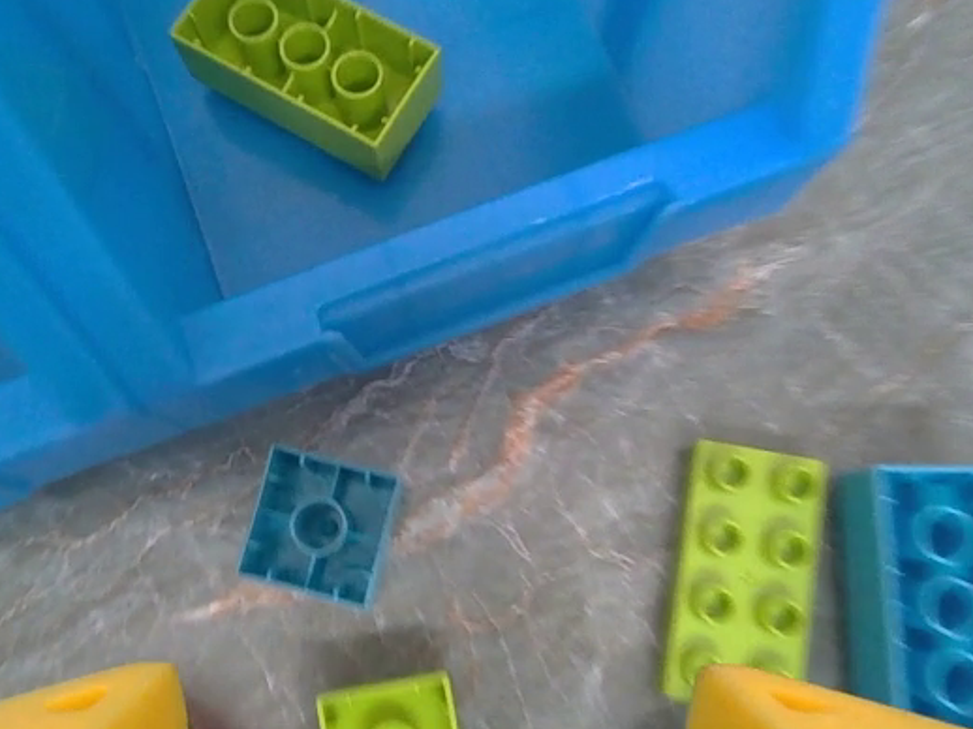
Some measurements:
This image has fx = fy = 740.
Based on the image, is the blue brick at (x=318, y=536) less than 2 cm across?
A. Yes
B. No
Answer: B.
Please say which way the blue brick at (x=318, y=536) must be moved horizontally for it to be centred in this photo.
A. left
B. right
Answer: B.
The yellow-green brick at (x=757, y=502) is the destination. Which way should the blue brick at (x=318, y=536) be pushed: left or right?
A. right
B. left
Answer: A.
